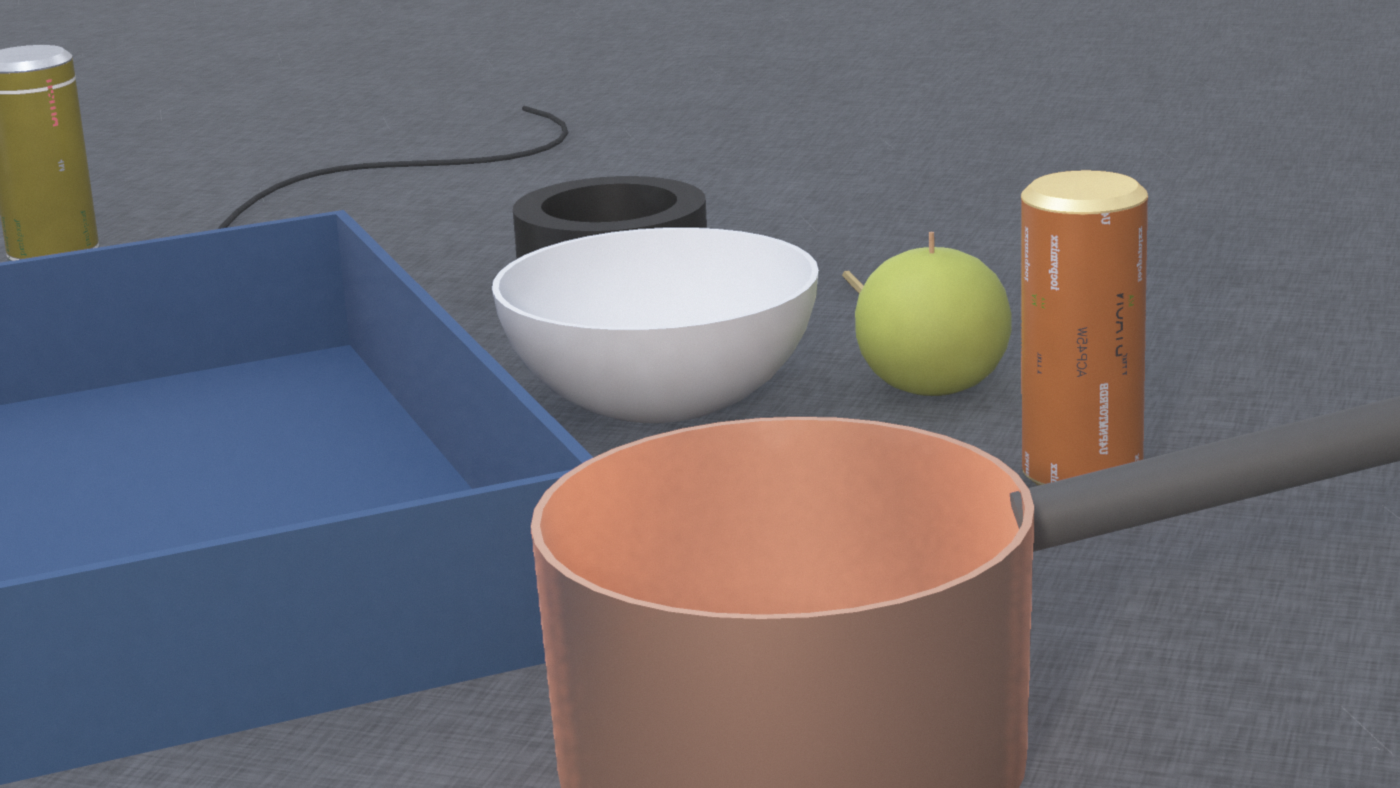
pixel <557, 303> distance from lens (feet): 4.0
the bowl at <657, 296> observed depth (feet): 4.1
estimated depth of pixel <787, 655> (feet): 2.5
